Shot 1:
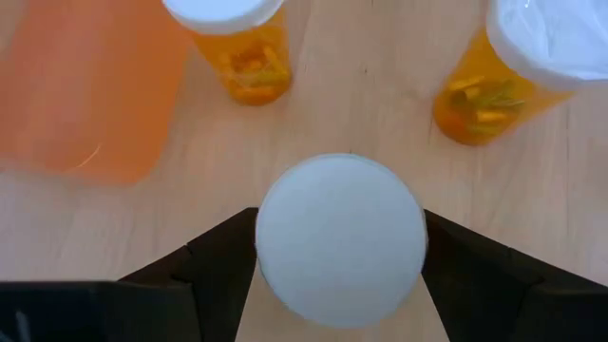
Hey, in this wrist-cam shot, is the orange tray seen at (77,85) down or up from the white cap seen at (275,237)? up
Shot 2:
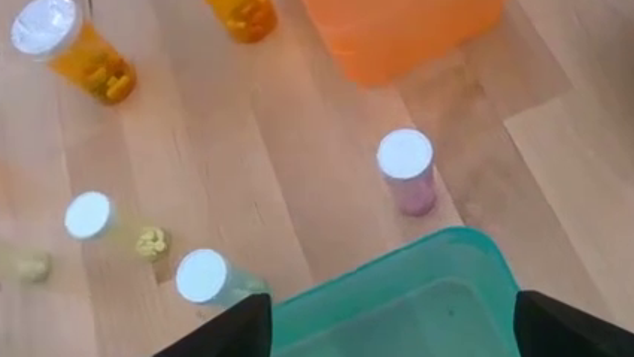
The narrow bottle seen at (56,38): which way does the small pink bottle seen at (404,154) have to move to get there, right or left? left
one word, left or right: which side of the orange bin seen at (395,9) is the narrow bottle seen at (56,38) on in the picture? left
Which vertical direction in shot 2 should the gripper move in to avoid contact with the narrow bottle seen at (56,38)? down
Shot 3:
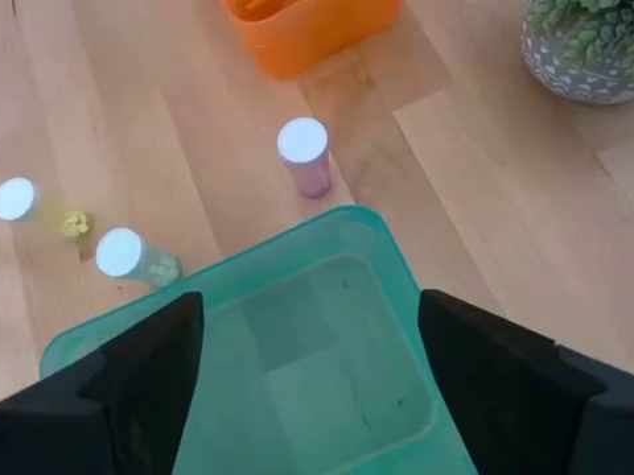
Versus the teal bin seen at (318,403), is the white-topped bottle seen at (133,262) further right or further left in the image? left
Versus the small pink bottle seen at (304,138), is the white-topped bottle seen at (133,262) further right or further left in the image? left
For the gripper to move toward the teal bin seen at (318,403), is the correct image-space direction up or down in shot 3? down
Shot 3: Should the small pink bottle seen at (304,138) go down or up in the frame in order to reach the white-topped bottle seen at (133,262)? down
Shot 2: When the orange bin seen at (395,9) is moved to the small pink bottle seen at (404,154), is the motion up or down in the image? down
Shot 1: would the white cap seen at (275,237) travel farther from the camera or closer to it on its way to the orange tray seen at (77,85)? farther
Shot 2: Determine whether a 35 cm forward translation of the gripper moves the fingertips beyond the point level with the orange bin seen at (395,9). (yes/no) yes
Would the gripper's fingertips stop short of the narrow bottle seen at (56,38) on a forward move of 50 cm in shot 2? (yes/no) no
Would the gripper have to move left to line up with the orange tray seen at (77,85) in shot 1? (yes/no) yes
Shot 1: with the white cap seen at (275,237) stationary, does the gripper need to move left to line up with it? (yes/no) yes
